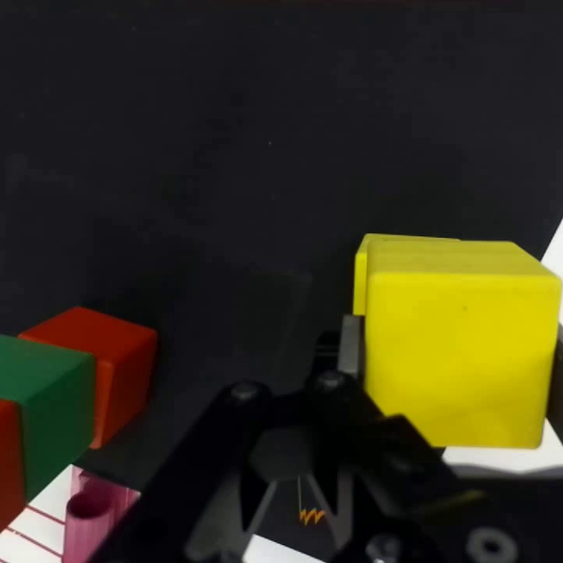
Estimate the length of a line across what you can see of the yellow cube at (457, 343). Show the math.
Real size: about 5.1 cm
Endpoints: (364, 338), (553, 349)
Size in the image = sqrt((553 - 364)^2 + (349 - 338)^2) = 189 px
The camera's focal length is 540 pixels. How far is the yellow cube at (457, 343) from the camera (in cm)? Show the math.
Distance from the camera = focal length * real size / size in the image = 540 * 5.1 / 189 = 14.6 cm
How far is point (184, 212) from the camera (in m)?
0.284
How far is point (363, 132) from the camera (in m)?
0.263
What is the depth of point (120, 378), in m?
0.265
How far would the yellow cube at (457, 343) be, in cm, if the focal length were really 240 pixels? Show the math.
Distance from the camera = focal length * real size / size in the image = 240 * 5.1 / 189 = 6.5 cm
